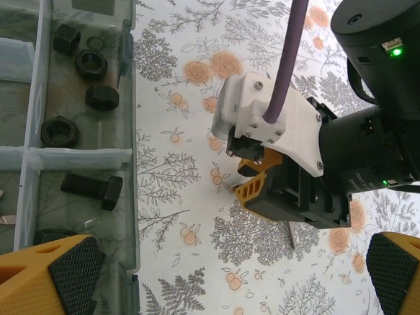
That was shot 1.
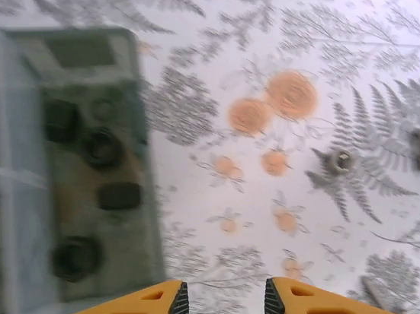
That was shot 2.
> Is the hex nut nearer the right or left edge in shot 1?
Left
